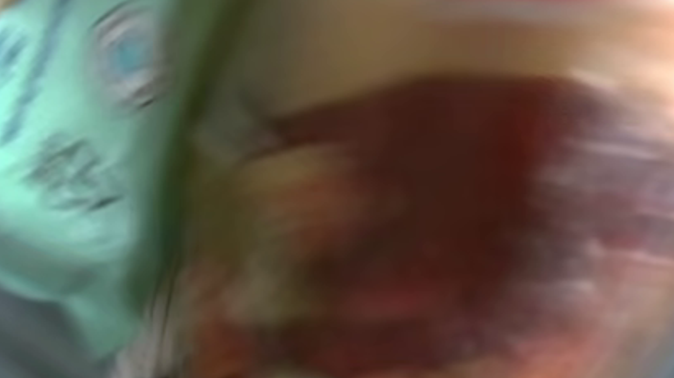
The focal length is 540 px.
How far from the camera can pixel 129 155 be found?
8.3 cm

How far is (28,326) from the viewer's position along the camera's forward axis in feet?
0.349

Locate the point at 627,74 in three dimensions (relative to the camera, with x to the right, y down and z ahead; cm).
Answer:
(4.3, -1.7, 8.3)

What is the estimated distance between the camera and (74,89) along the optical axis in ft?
0.264

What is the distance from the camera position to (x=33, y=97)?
0.261 ft

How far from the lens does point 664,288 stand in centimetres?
9.2

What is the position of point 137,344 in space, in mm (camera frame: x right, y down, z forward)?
(-38, 29, 97)

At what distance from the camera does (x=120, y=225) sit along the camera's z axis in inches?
3.38

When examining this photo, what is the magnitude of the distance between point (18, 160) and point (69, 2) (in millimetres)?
25

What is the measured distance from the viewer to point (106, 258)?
87 millimetres

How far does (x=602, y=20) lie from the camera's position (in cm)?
8.3

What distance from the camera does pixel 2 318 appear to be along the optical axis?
0.107 m

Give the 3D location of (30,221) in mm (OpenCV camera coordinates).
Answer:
(-50, 5, 84)
